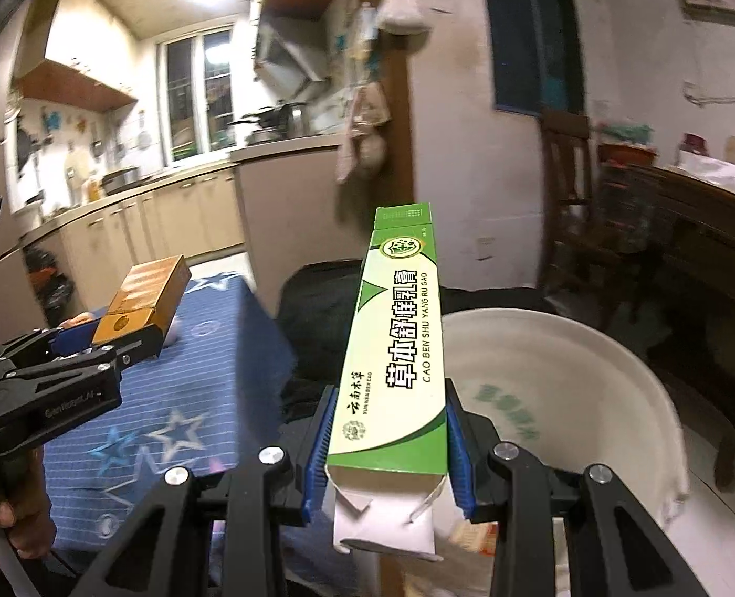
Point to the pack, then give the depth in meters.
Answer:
[145,295], 0.187 meters

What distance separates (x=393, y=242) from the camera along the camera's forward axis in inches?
6.58

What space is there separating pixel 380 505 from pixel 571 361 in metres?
0.265

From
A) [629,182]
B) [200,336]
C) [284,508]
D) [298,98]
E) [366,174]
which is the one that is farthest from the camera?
[298,98]

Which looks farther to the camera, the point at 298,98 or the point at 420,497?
the point at 298,98

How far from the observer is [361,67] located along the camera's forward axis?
95.0 centimetres

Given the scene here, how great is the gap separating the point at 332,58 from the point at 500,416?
181.1cm

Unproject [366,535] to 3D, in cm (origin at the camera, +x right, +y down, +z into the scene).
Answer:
(-0.2, 7.0, 7.7)

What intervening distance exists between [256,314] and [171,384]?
0.868 feet

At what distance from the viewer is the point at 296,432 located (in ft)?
0.291

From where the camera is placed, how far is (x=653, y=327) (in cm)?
101.4

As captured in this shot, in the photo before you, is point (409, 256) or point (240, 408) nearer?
point (409, 256)

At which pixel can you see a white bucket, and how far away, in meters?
(597, 389), 0.238 meters

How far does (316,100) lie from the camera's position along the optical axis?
5.942 feet

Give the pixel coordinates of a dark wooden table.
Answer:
(712, 263)

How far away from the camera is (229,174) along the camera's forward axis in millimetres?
2303

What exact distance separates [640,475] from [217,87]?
3492 mm

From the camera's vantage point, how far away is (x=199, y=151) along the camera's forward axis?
254.5cm

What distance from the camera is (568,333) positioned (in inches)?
10.23

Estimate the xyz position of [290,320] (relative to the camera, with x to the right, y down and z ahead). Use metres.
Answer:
(-0.239, 0.067, 0.972)
